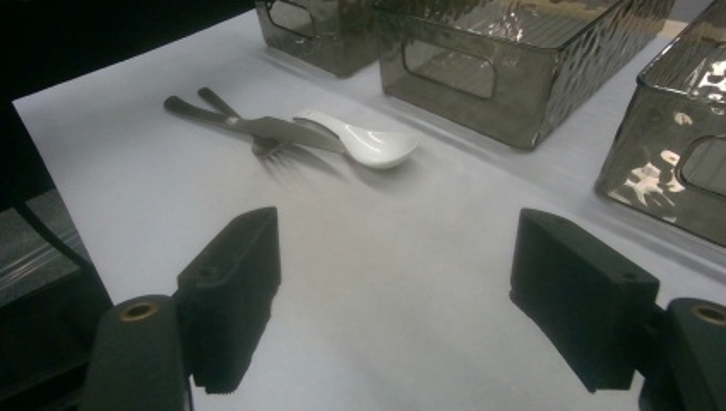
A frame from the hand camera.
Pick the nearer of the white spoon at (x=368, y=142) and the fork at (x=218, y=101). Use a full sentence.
Looking at the white spoon at (x=368, y=142) and the fork at (x=218, y=101), the camera sits closer to the white spoon.
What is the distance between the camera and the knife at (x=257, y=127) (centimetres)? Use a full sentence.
The camera sees the knife at (x=257, y=127) at a depth of 31.4cm.
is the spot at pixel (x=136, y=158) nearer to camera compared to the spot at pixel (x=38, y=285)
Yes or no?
Yes
